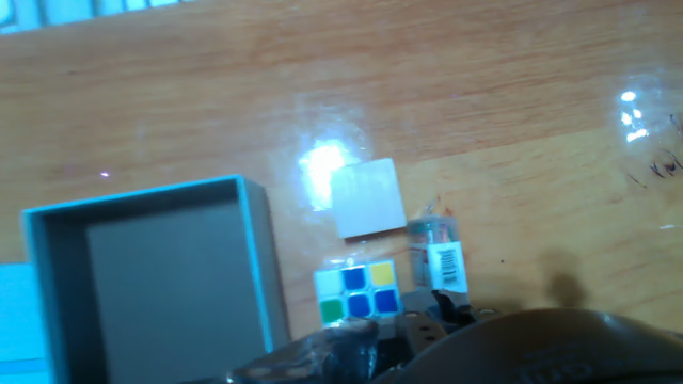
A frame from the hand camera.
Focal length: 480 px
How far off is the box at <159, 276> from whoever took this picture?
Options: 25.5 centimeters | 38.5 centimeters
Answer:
38.5 centimeters
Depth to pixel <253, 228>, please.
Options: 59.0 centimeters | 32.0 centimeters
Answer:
32.0 centimeters
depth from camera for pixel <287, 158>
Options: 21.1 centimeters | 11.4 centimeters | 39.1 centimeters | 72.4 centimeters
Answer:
39.1 centimeters
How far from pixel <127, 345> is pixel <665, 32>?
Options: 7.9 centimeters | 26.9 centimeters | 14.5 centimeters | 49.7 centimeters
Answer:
49.7 centimeters
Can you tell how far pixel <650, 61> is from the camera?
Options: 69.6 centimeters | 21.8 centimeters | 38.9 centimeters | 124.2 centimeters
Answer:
38.9 centimeters
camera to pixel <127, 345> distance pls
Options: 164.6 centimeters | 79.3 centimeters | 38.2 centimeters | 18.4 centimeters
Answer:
38.2 centimeters
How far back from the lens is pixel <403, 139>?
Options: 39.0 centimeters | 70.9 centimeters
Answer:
39.0 centimeters
